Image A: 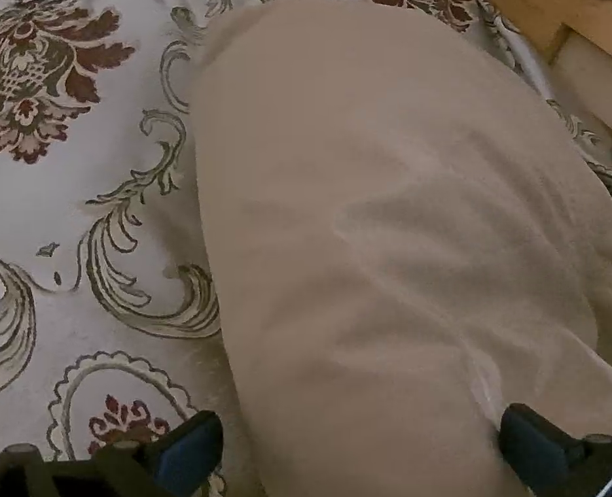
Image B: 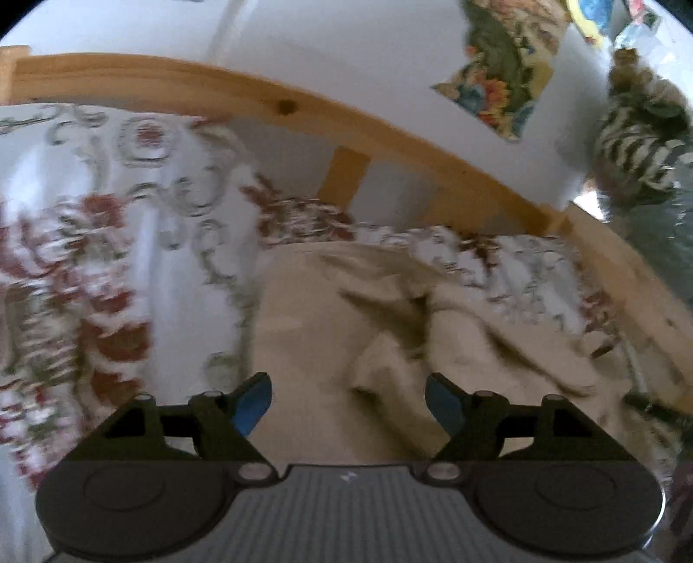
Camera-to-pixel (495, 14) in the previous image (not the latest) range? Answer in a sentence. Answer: It's roughly 480 mm from the lens.
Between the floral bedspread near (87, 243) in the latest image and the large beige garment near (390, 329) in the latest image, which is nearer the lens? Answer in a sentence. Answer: The floral bedspread is closer.
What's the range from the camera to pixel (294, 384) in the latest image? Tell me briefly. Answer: Roughly 210 mm.
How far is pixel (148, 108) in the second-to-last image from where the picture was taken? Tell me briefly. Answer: Close to 310 mm.
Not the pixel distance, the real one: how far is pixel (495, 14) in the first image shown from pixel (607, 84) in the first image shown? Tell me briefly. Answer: Around 148 mm, point to point.
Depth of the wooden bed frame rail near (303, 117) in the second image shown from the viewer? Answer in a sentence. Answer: It's roughly 342 mm from the lens.
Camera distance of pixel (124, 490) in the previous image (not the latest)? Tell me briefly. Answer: 75 mm or so.
